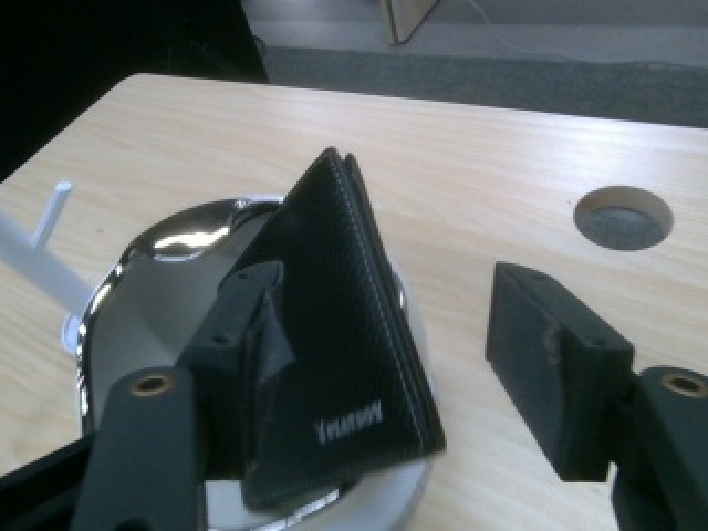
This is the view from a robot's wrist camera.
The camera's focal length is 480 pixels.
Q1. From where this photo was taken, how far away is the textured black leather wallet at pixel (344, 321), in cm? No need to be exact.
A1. 14 centimetres

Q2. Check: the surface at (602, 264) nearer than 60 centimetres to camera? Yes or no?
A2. yes

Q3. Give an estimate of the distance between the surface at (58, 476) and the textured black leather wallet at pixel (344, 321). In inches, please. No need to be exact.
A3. 3 inches

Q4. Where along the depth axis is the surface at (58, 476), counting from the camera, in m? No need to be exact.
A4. 0.06 metres

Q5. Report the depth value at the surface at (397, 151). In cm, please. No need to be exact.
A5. 36 centimetres

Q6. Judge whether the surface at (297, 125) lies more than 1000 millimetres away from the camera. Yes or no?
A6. no

